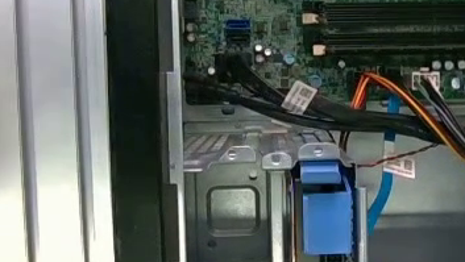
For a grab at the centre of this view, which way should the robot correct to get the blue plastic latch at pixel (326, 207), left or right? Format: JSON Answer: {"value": "right"}
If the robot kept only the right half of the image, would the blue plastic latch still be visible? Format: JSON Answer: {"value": "yes"}
